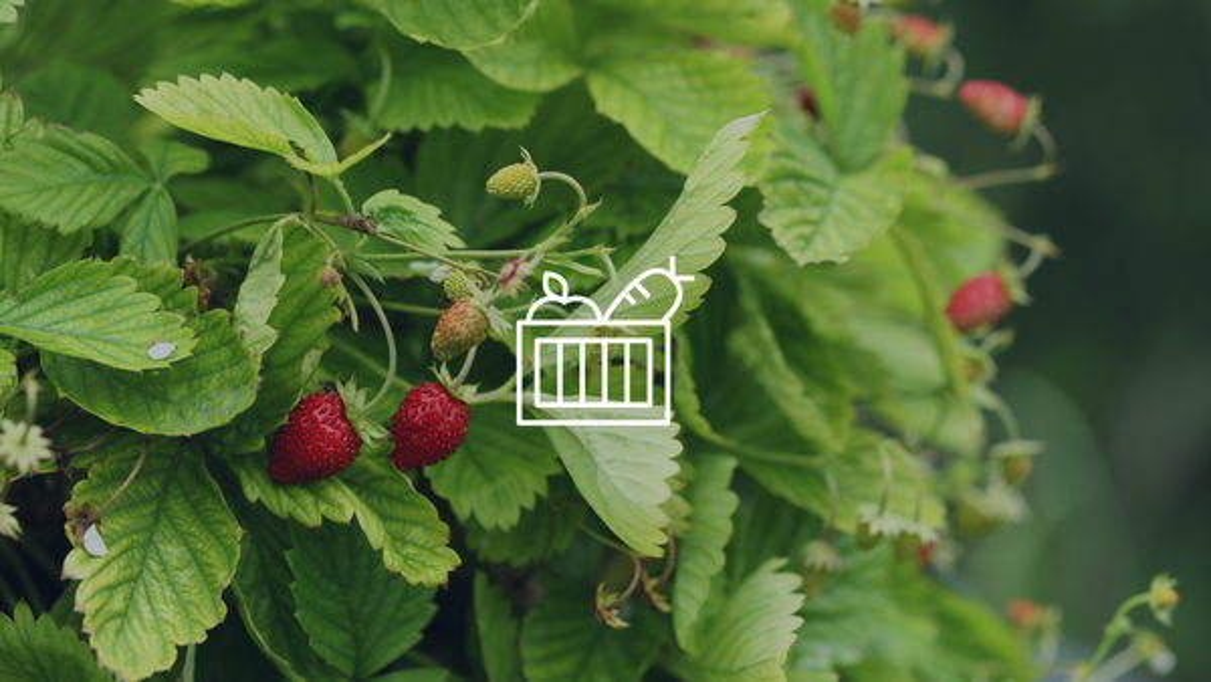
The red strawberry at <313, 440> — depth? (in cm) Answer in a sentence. The camera is separated from the red strawberry at <313, 440> by 20.2cm.
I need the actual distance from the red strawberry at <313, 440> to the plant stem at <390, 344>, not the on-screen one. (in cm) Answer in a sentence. Going straight from the red strawberry at <313, 440> to the plant stem at <390, 344> covers 1.9cm.
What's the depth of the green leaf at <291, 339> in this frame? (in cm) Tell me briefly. The depth at the green leaf at <291, 339> is 20.9cm.
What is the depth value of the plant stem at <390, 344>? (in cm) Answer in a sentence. The estimated depth of the plant stem at <390, 344> from the camera is 20.7cm.
